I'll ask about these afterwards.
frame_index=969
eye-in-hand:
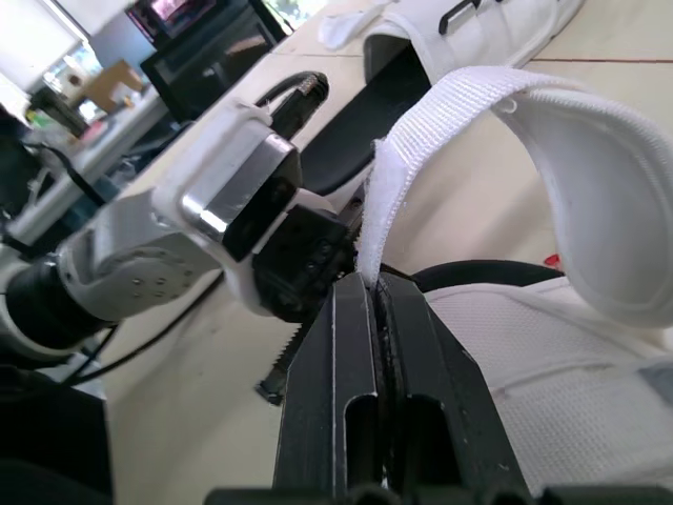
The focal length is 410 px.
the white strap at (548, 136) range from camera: 9.9 cm
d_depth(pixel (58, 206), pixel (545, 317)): 97.5 cm
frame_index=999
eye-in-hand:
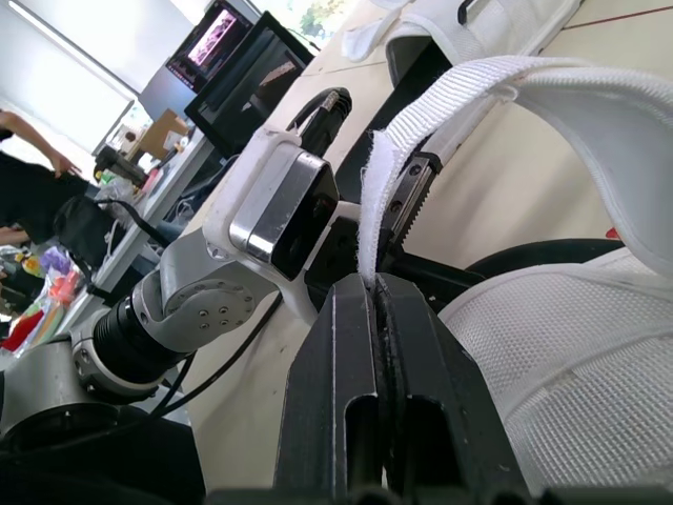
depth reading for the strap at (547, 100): 8.7 cm
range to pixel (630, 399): 8.0 cm
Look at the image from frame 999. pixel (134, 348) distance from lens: 24.9 cm
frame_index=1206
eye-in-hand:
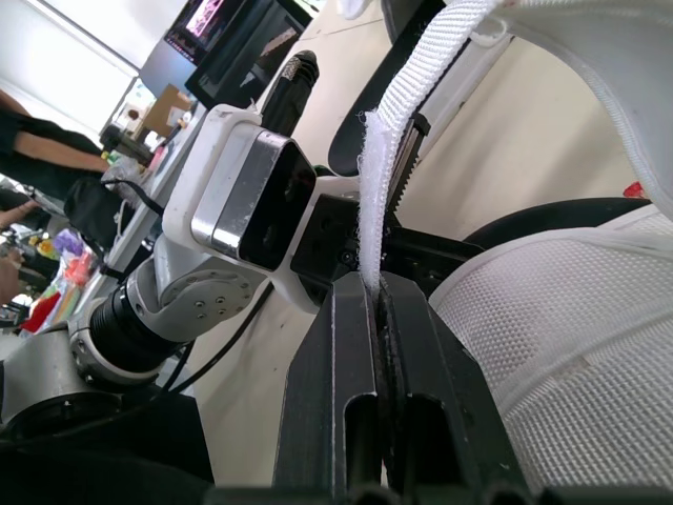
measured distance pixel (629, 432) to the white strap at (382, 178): 6.3 cm
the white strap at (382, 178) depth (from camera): 7.8 cm
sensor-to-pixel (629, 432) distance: 7.2 cm
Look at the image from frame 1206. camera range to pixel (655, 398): 7.3 cm
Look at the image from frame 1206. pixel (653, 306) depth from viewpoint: 8.5 cm
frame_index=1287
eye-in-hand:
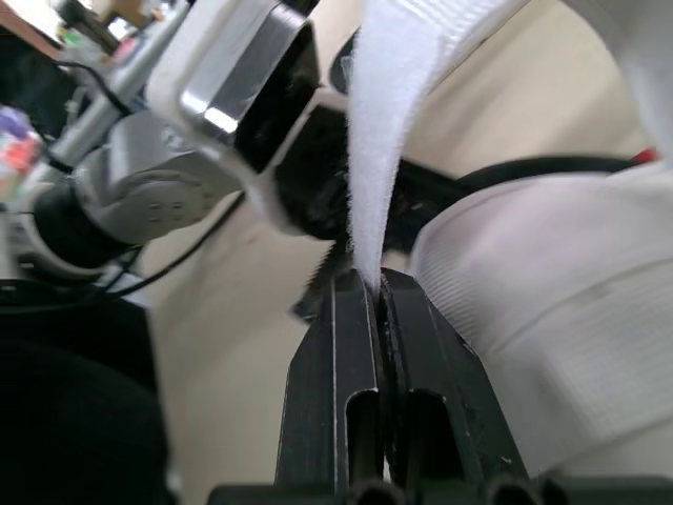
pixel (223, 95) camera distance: 10.6 cm
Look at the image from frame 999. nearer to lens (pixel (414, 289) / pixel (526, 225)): pixel (414, 289)
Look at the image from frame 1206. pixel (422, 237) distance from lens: 16.5 cm
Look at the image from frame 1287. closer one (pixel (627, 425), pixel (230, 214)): pixel (627, 425)
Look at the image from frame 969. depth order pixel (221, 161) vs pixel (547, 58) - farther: pixel (547, 58)
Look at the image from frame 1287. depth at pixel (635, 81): 8.5 cm
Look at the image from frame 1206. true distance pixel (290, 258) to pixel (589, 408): 10.5 cm
